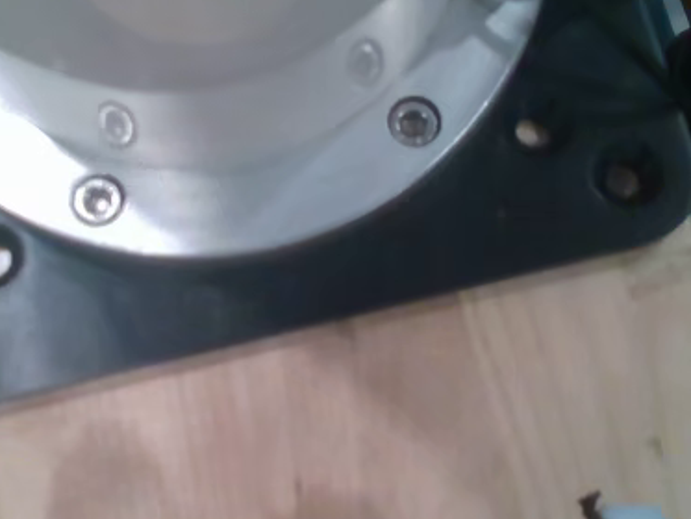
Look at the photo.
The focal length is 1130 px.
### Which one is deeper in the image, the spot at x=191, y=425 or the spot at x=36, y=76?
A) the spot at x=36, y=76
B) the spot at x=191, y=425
B)

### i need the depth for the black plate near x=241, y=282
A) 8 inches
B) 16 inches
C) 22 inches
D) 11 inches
A)

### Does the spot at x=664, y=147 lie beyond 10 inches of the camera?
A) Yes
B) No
B)

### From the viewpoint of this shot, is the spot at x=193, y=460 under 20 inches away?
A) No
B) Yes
B)

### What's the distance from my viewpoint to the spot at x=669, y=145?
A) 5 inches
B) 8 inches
B)

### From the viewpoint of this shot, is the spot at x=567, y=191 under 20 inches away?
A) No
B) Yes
B)

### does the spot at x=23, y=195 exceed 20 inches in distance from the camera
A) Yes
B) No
B)

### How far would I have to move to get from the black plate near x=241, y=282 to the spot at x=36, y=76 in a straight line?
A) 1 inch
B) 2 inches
B)

